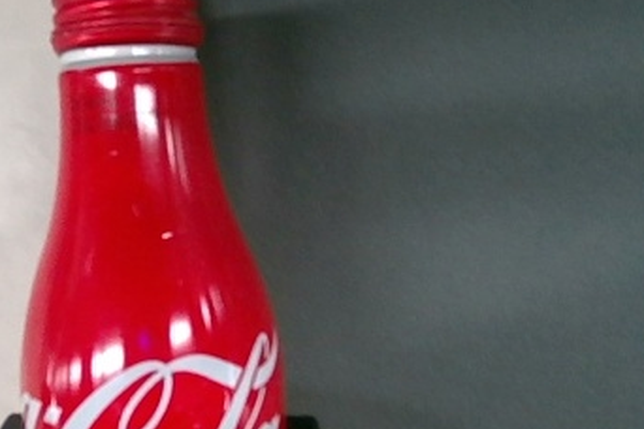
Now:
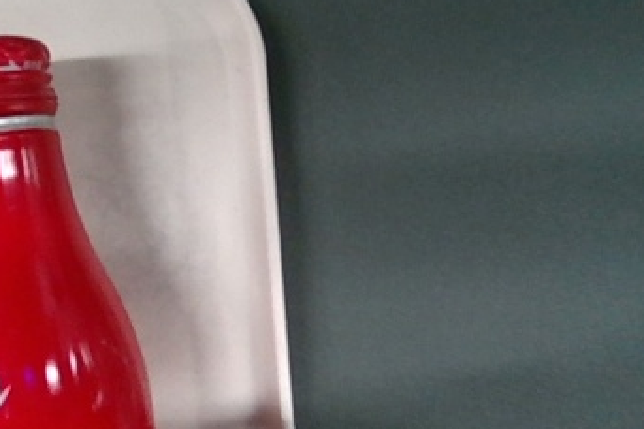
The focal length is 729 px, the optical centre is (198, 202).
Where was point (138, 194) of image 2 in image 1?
hidden
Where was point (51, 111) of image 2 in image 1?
moved
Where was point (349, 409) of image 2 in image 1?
hidden
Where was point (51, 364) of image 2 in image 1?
moved
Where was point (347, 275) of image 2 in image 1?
[266, 213]
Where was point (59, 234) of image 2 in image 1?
moved
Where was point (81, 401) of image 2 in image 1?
moved
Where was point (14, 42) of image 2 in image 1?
moved
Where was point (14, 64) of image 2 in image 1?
moved
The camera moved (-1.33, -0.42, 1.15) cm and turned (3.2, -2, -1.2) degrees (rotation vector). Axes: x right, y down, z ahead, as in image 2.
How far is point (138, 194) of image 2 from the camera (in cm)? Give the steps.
Same point in image 1: hidden, so can't triangulate
Estimated depth ≈ 19.4 cm
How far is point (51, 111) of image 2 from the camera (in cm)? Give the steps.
Same point in image 1: it moved, so can't triangulate
Estimated depth ≈ 16.2 cm
